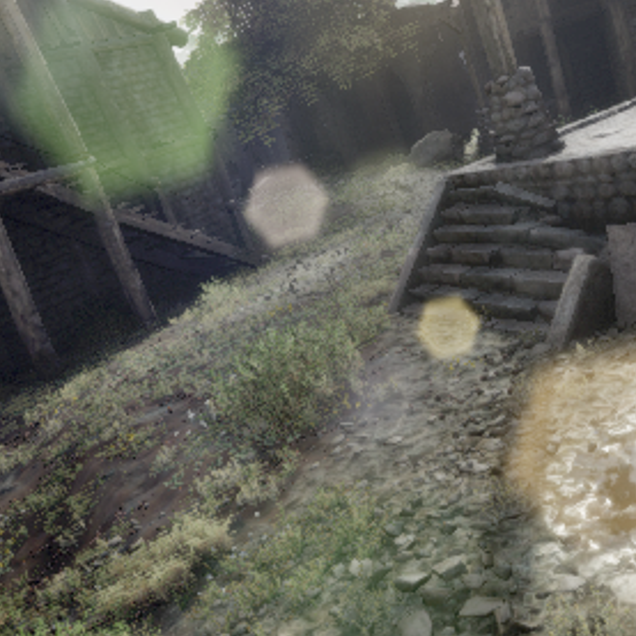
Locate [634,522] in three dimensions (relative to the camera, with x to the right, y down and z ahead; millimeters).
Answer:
(2013, 1283, 4569)

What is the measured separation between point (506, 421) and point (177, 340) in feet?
27.7

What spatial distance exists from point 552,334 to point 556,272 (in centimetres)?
104

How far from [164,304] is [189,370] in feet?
21.9

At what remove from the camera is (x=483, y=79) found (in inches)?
1049

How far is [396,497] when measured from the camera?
594 cm

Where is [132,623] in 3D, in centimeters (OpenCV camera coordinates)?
(-124, 206, 527)

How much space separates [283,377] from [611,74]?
78.4 ft

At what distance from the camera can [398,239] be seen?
53.0 feet

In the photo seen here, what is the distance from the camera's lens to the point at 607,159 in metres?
7.96

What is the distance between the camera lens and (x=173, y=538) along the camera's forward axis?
20.3 feet

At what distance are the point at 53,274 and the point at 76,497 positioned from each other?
9.32m

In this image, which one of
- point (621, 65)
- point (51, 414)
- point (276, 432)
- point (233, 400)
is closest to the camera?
point (276, 432)

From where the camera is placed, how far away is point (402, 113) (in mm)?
40212

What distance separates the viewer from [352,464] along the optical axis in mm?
6751

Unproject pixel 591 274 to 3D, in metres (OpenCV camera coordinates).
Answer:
(2.90, -0.47, 7.53)

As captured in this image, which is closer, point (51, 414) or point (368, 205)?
point (51, 414)

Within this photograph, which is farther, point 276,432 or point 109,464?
point 109,464

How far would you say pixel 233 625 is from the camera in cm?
513

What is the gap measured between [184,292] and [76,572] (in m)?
12.0

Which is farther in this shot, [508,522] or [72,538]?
[72,538]

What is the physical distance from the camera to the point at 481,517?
5.24 metres

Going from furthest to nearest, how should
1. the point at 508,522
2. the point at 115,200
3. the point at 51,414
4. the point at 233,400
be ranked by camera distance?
the point at 115,200 > the point at 51,414 > the point at 233,400 > the point at 508,522
